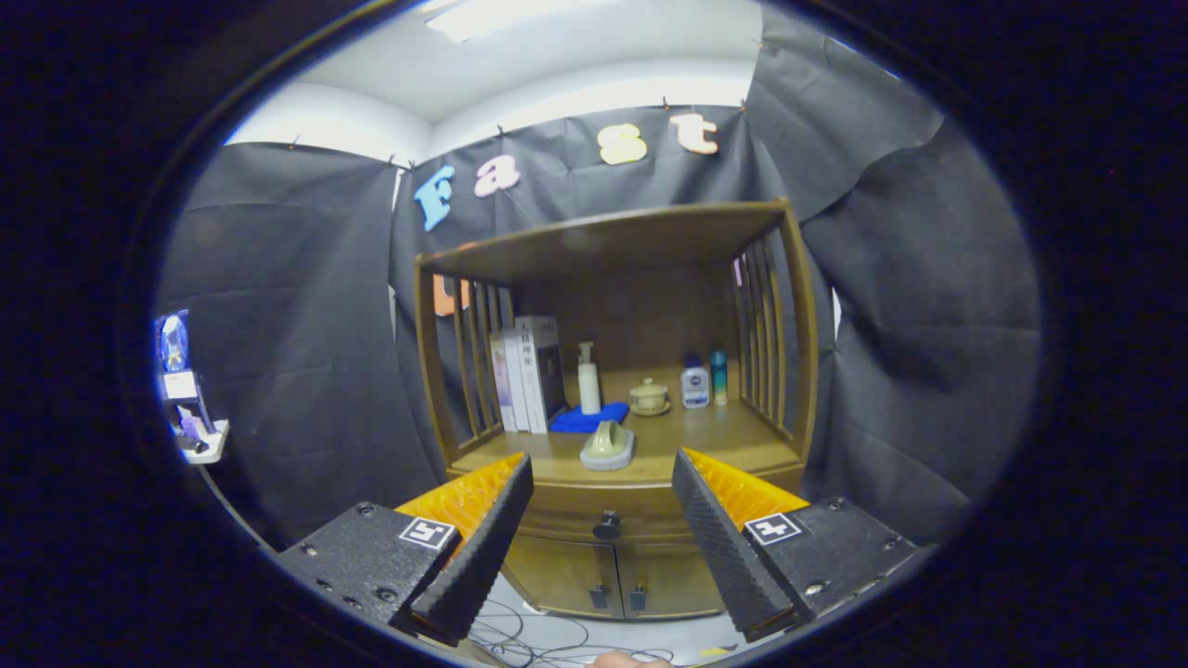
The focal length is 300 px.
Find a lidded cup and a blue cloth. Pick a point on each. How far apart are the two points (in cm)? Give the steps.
Lidded cup: pixel (650, 398), depth ≈ 61.8 cm
Blue cloth: pixel (585, 422), depth ≈ 59.0 cm
Gap in the image plane ≈ 14.6 cm
Depth gap = 61.8 - 59.0 = 2.8 cm
Total distance = √(gap in the image plane² + depth gap²) = √(14.6² + 2.8²) = 14.9 cm
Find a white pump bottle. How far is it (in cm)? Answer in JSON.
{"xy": [587, 378], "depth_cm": 66.9}
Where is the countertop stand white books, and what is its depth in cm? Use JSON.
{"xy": [526, 372], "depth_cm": 58.1}
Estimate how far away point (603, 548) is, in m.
0.345
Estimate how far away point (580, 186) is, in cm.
111.1
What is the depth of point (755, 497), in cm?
8.6
